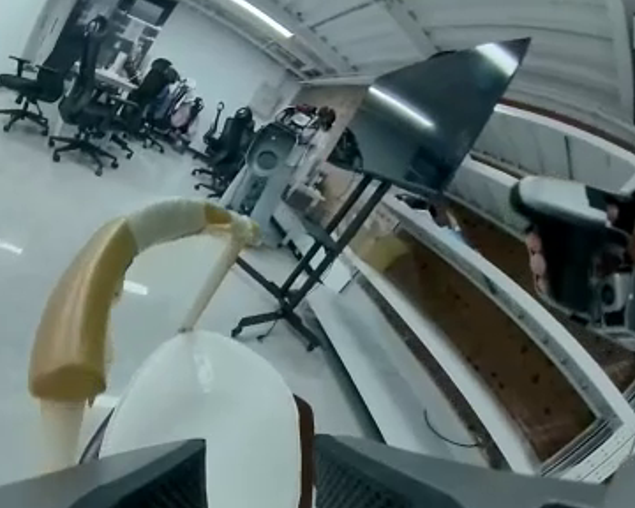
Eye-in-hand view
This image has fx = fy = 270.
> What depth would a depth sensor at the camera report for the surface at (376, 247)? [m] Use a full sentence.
The surface at (376, 247) appears at a camera distance of 1.57 m.
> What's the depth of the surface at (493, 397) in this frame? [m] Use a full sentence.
The z-distance from the camera to the surface at (493, 397) is 1.16 m.
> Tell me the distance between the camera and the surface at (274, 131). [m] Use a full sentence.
The z-distance from the camera to the surface at (274, 131) is 1.89 m.
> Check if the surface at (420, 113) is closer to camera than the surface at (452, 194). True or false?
True.
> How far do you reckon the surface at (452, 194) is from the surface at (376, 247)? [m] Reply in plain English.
Straight-line distance, the surface at (452, 194) to the surface at (376, 247): 0.90 m.
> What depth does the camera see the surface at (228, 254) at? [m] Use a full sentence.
The depth at the surface at (228, 254) is 0.40 m.
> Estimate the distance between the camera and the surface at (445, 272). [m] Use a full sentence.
Along the camera's viewing axis, the surface at (445, 272) is 1.86 m out.
